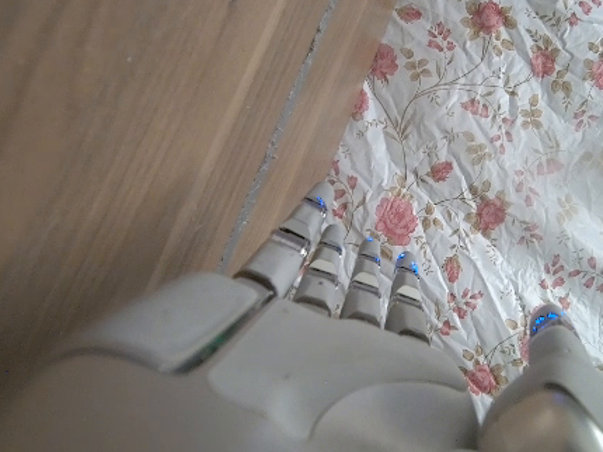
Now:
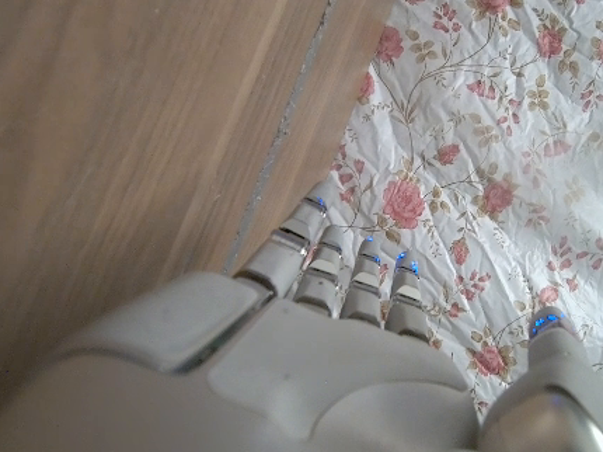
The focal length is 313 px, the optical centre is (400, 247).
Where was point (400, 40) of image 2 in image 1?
[394, 57]
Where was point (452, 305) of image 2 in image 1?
[443, 323]
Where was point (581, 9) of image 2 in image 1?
[574, 30]
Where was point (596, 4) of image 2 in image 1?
[589, 26]
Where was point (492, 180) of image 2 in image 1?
[485, 197]
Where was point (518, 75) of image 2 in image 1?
[511, 94]
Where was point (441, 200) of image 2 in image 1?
[433, 216]
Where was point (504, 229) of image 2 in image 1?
[496, 247]
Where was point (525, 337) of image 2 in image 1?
[517, 355]
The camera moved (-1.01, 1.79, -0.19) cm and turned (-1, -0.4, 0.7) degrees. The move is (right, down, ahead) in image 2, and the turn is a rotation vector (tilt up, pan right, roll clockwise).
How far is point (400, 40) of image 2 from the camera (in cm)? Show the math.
In image 1: (394, 57)
Lens distortion: small, but non-square pixels can throw off triangulation
Depth by eye: about 57.1 cm
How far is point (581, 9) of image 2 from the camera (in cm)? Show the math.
In image 1: (574, 30)
Lens distortion: small, but non-square pixels can throw off triangulation
Depth by eye: about 57.4 cm
